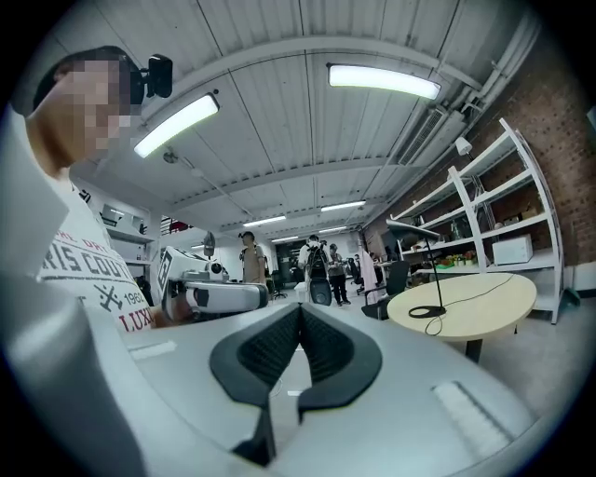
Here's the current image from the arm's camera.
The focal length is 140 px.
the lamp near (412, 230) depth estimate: 649 millimetres
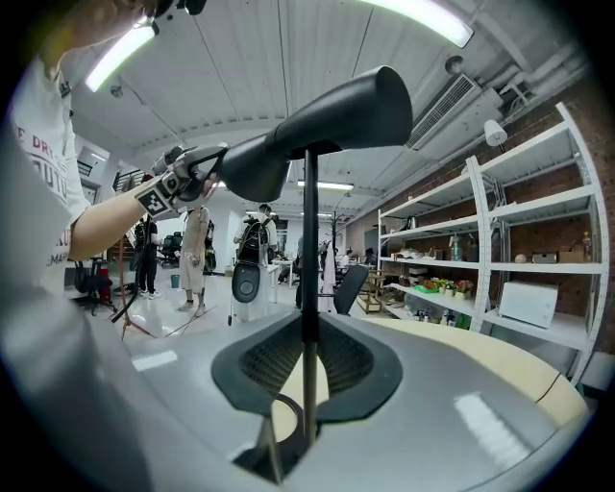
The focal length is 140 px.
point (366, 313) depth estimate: 2351 millimetres
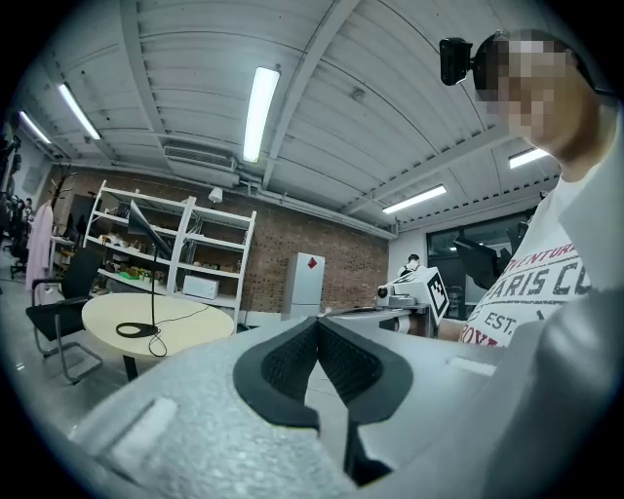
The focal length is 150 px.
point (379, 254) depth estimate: 3968 millimetres
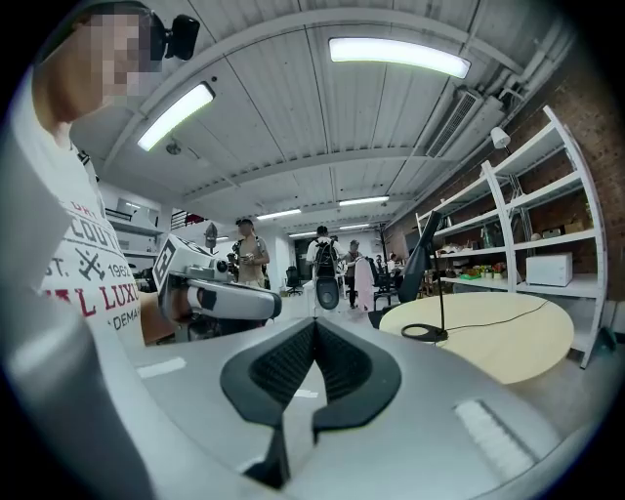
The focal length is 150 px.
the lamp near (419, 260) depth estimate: 503 millimetres
